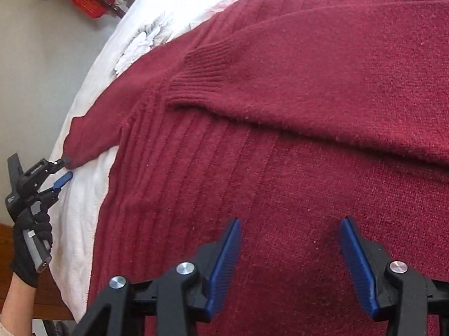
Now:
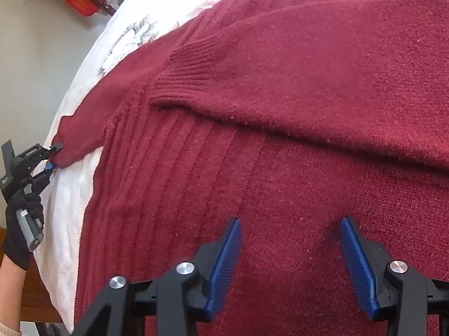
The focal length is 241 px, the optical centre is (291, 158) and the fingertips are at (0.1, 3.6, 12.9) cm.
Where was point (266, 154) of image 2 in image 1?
[279, 151]
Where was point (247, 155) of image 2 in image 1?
[261, 152]
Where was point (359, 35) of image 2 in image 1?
[366, 39]
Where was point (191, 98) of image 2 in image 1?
[206, 99]
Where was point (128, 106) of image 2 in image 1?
[143, 107]
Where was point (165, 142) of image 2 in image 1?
[181, 141]
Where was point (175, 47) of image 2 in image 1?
[188, 50]
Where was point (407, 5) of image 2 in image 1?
[411, 9]
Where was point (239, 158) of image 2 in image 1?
[253, 155]
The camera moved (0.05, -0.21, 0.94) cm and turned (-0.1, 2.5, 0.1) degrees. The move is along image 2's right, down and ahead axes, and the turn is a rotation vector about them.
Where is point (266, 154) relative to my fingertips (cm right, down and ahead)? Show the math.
Match in image 1: (279, 151)
Lens distortion: small
Without the rotation = (279, 151) rotated by (0.1, -2.5, -0.1) degrees = (268, 151)
Parallax in y = 151 - 154 = -3 px, too small to triangulate
Estimated depth ≈ 14.0 cm
Right of the camera = (x - centre x) · depth / focal length = (266 - 291) · 14.0 / 241 = -1.5 cm
Down from the camera = (y - centre y) · depth / focal length = (154 - 158) · 14.0 / 241 = -0.2 cm
Offset = (right, down, depth) - fingertips = (-1.5, -0.2, 14.0) - (0.1, 3.6, 12.9) = (-1.6, -3.8, 1.1) cm
Between the fingers? no
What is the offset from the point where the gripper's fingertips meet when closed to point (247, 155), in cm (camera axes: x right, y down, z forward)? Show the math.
Match in image 1: (261, 152)
Lens distortion: small
Without the rotation = (261, 152) rotated by (0.1, -2.5, -0.1) degrees = (250, 152)
Parallax in x = 250 - 247 = 3 px, too small to triangulate
Estimated depth ≈ 14.4 cm
Right of the camera = (x - centre x) · depth / focal length = (247 - 291) · 14.4 / 241 = -2.6 cm
Down from the camera = (y - centre y) · depth / focal length = (155 - 158) · 14.4 / 241 = -0.2 cm
Offset = (right, down, depth) - fingertips = (-2.6, -0.2, 14.4) - (0.1, 3.6, 12.9) = (-2.7, -3.8, 1.5) cm
Between the fingers? no
